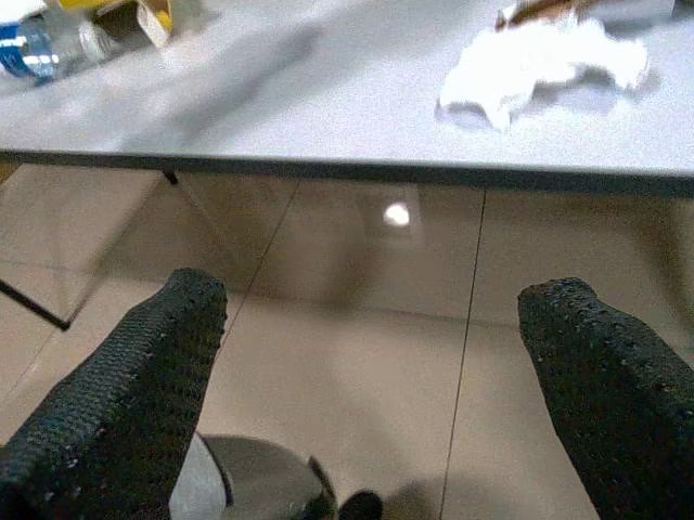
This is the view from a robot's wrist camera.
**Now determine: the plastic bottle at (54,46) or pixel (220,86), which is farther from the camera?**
the plastic bottle at (54,46)

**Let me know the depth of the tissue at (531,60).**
8.5 inches

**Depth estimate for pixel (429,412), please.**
30.7 inches

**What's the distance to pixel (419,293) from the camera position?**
35.8 inches

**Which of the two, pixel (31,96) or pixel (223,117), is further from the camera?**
pixel (31,96)

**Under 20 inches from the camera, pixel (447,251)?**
no

